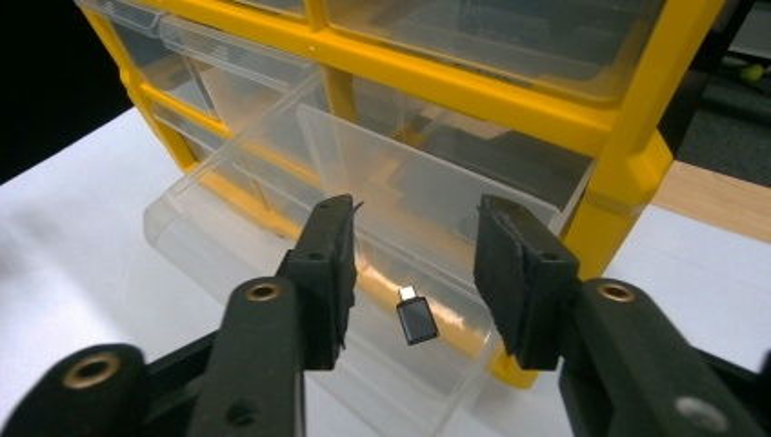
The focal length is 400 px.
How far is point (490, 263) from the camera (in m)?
0.10
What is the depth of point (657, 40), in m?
0.09
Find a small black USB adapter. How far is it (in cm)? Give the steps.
Position in the image: (415, 319)
Endpoints: (400, 318), (430, 309)
Apparent span = sqrt((430 - 400)^2 + (318 - 309)^2) = 31 px
Actual span: about 1.4 cm
Depth = focal length * actual span / apparent span = 400 * 1.4 / 31 = 18.1 cm
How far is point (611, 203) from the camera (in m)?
0.12
